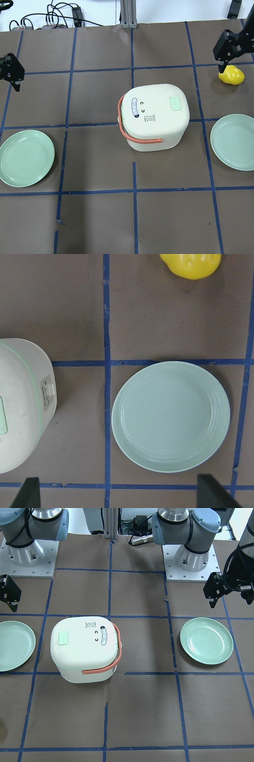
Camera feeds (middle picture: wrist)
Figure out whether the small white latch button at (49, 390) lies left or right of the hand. left
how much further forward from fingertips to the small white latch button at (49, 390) 22.3 cm
